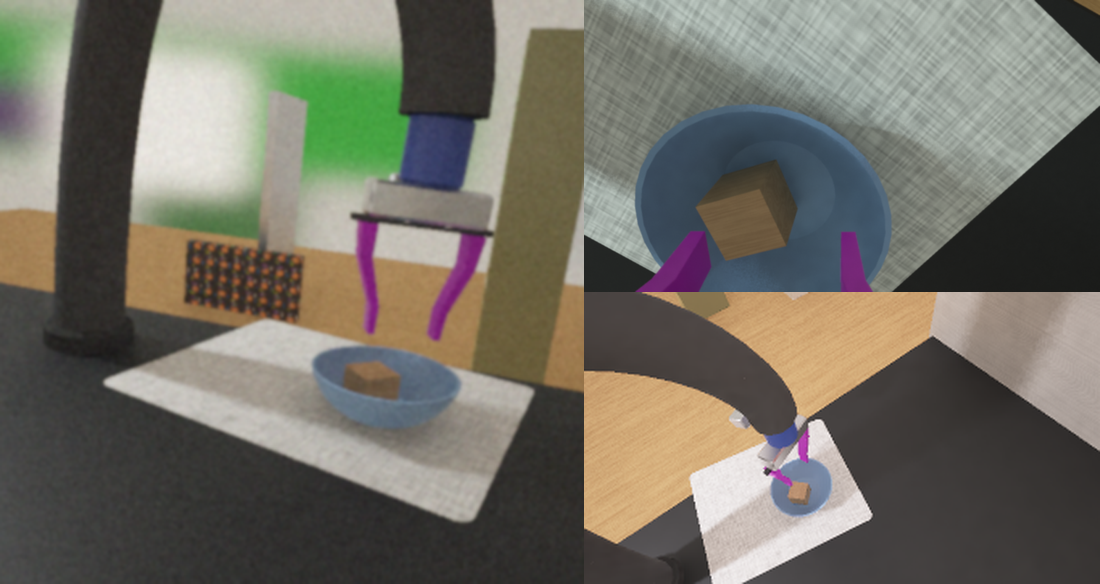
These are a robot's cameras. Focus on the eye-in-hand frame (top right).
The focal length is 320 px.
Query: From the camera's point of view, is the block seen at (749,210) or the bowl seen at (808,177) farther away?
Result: the bowl
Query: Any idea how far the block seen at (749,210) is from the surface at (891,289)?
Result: ~0.121 meters
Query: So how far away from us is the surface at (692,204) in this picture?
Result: ~0.181 meters
